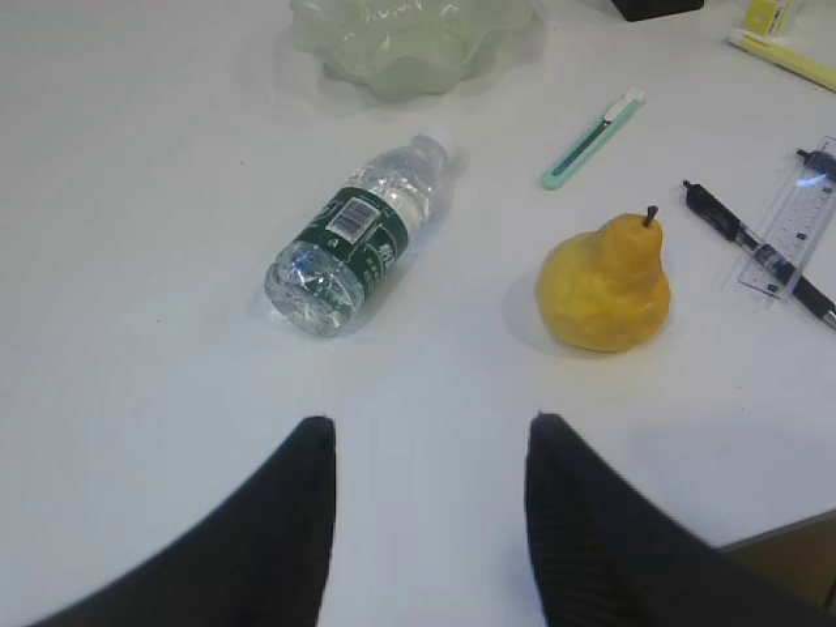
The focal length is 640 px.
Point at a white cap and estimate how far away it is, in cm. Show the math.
Position in the image: (436, 131)
Endpoints: (427, 125), (457, 151)
Size in pixels = sqrt((457 - 427)^2 + (151 - 125)^2) = 40 px
Real size ≈ 2.8 cm
Depth = focal length * real size / size in pixels = 640 * 2.8 / 40 = 44.8 cm
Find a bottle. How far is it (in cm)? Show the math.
Position in the image: (320, 280)
Endpoints: (336, 196), (400, 255)
Size in pixels = sqrt((400 - 336)^2 + (255 - 196)^2) = 87 px
Real size ≈ 5.6 cm
Depth = focal length * real size / size in pixels = 640 * 5.6 / 87 = 41.2 cm
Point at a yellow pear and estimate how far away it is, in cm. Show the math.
Position in the image: (602, 284)
Endpoints: (538, 307), (663, 271)
Size in pixels = sqrt((663 - 538)^2 + (307 - 271)^2) = 130 px
Real size ≈ 7.0 cm
Depth = focal length * real size / size in pixels = 640 * 7.0 / 130 = 34.5 cm
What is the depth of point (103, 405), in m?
0.404
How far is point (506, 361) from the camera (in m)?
0.393
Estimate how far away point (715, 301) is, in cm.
40.4
